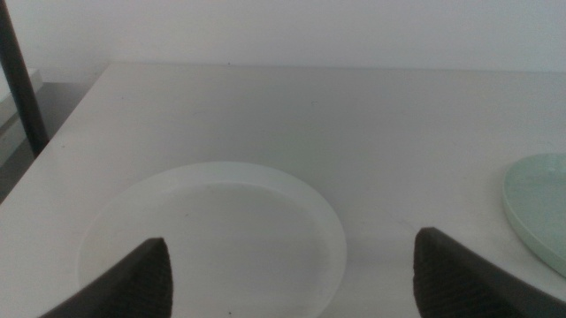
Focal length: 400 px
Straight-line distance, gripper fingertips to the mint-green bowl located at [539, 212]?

About 343 mm straight-line.

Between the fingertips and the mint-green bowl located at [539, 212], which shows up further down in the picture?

In the picture, the fingertips appear further down.

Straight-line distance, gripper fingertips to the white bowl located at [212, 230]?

About 222 mm straight-line.

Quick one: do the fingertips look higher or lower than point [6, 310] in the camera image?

The fingertips are higher in the camera image.

